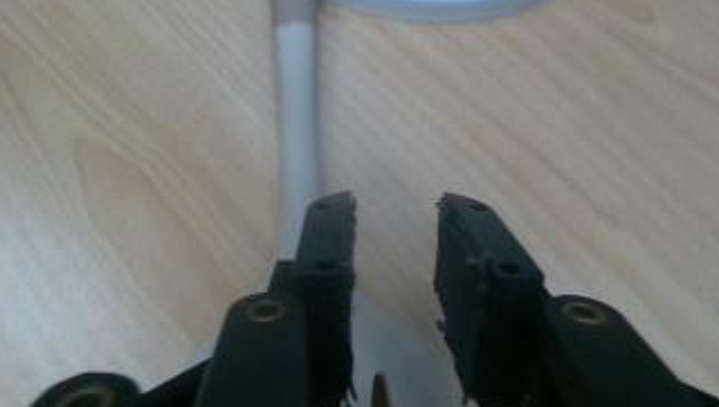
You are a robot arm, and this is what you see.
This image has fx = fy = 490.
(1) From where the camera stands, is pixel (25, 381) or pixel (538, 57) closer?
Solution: Pixel (25, 381)
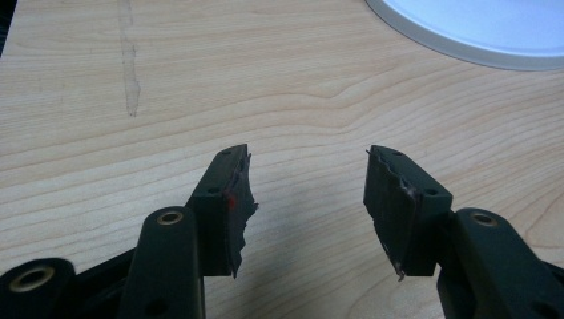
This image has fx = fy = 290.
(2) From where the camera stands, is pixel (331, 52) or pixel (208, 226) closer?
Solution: Pixel (208, 226)
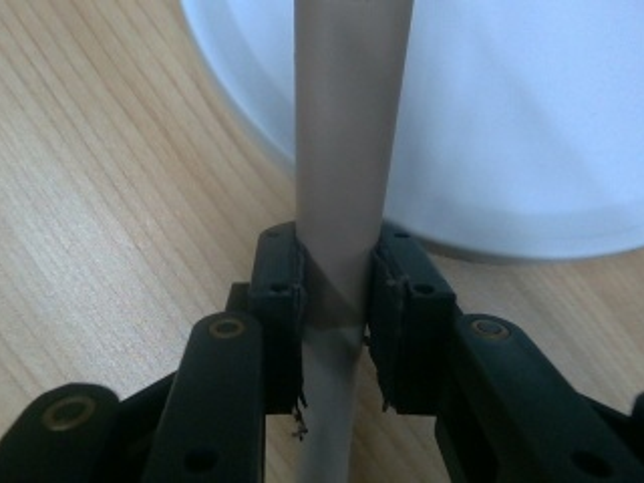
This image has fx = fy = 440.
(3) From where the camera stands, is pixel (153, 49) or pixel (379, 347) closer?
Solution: Pixel (379, 347)
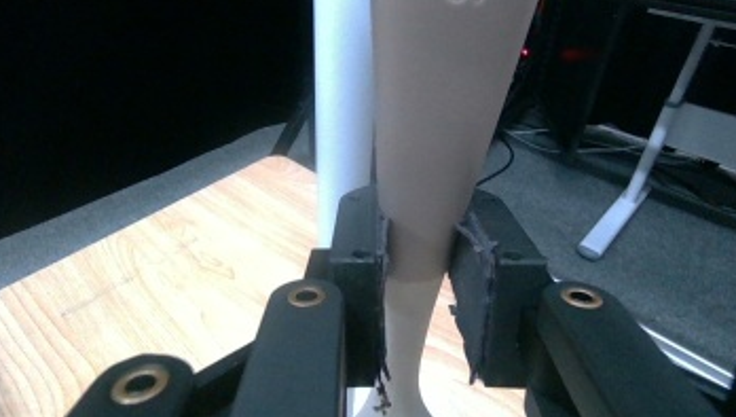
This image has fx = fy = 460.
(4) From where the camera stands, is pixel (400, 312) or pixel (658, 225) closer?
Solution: Pixel (400, 312)
